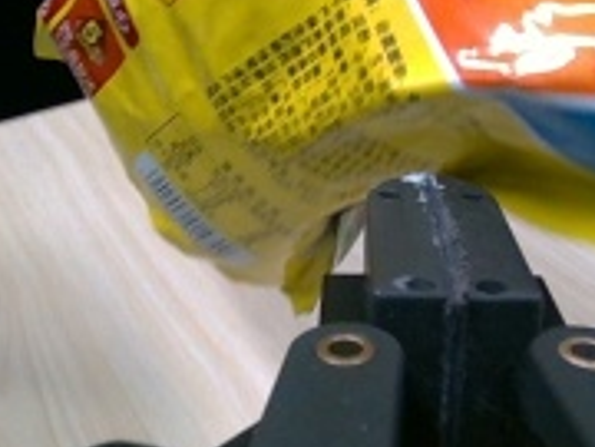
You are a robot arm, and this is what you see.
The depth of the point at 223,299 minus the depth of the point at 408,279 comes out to 23.5 cm.
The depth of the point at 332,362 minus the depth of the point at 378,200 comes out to -3.6 cm.
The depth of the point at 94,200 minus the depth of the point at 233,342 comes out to 8.9 cm.
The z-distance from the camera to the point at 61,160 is 41.8 cm.
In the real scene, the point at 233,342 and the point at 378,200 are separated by 19.8 cm, point to point.
